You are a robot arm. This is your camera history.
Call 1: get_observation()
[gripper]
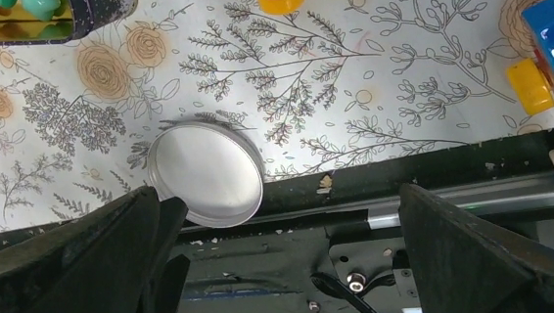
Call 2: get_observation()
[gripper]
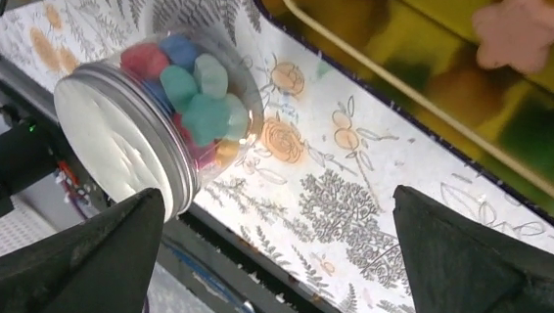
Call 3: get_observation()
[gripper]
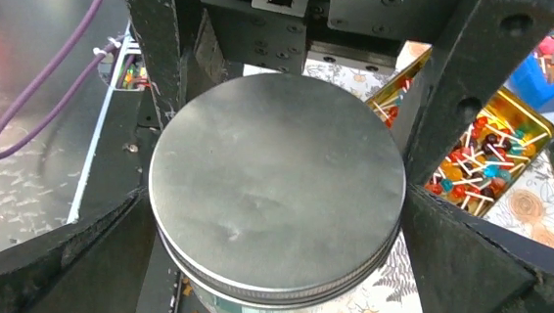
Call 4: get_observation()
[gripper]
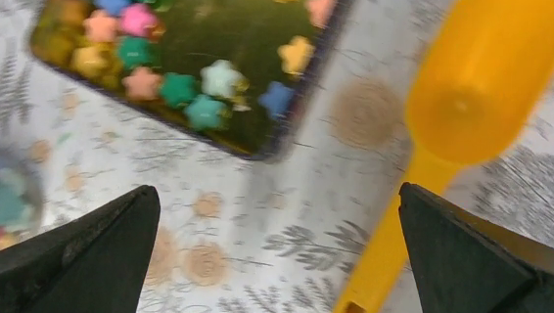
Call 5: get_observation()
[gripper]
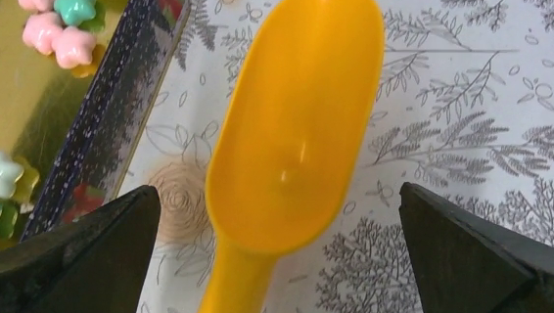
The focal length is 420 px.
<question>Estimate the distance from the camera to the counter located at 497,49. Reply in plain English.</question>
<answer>The image puts the counter located at 497,49 at a depth of 22.1 centimeters.</answer>
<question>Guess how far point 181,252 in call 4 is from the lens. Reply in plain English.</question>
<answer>The distance from the camera to point 181,252 in call 4 is 28.6 centimeters.</answer>
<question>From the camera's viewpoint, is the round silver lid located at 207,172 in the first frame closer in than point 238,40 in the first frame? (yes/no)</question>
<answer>no</answer>
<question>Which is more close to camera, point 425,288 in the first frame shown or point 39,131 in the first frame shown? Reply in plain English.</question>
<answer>For point 425,288 in the first frame shown versus point 39,131 in the first frame shown, closer to the camera is point 425,288 in the first frame shown.</answer>
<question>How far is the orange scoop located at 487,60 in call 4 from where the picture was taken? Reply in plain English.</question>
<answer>Seen from the camera, the orange scoop located at 487,60 in call 4 lies at a depth of 21.9 centimeters.</answer>
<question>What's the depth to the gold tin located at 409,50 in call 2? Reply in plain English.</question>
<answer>The z-distance from the camera to the gold tin located at 409,50 in call 2 is 11.4 centimeters.</answer>
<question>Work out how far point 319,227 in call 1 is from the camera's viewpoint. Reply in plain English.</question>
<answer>Judging by eye, point 319,227 in call 1 is 30.7 centimeters from the camera.</answer>
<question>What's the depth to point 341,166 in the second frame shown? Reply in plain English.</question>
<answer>Point 341,166 in the second frame shown has a depth from the camera of 20.6 centimeters.</answer>
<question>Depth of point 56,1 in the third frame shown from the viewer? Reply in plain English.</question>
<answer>The distance between the lens and point 56,1 in the third frame shown is 60.1 centimeters.</answer>
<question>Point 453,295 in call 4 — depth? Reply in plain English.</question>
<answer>The image puts point 453,295 in call 4 at a depth of 10.4 centimeters.</answer>
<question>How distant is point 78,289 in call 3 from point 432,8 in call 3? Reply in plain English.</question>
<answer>The vector from point 432,8 in call 3 to point 78,289 in call 3 has a length of 12.4 centimeters.</answer>
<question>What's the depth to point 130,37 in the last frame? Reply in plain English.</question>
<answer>The range from the camera to point 130,37 in the last frame is 18.8 centimeters.</answer>
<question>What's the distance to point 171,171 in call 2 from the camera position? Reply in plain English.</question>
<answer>Relative to the camera, point 171,171 in call 2 sits at a depth of 18.1 centimeters.</answer>
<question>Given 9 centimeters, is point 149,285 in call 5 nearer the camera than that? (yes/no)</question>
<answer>no</answer>
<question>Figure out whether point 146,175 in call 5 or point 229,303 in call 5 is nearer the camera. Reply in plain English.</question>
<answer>Comparing point 229,303 in call 5 and point 146,175 in call 5, the smaller distance from the camera belongs to point 229,303 in call 5.</answer>
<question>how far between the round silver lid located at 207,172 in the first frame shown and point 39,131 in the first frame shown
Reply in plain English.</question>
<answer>distance from the round silver lid located at 207,172 in the first frame shown to point 39,131 in the first frame shown is roughly 14.0 centimeters</answer>
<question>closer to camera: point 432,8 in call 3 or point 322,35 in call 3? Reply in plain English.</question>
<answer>Out of point 432,8 in call 3 and point 322,35 in call 3, closest to the camera is point 432,8 in call 3.</answer>
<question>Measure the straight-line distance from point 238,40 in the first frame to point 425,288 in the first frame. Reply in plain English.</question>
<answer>The 3D distance between point 238,40 in the first frame and point 425,288 in the first frame comes to 17.6 centimeters.</answer>
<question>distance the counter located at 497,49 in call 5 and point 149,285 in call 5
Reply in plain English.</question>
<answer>The Euclidean distance from the counter located at 497,49 in call 5 to point 149,285 in call 5 measures 21.7 centimeters.</answer>
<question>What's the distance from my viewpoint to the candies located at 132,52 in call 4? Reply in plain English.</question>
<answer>Along the camera's viewing axis, the candies located at 132,52 in call 4 is 28.5 centimeters out.</answer>
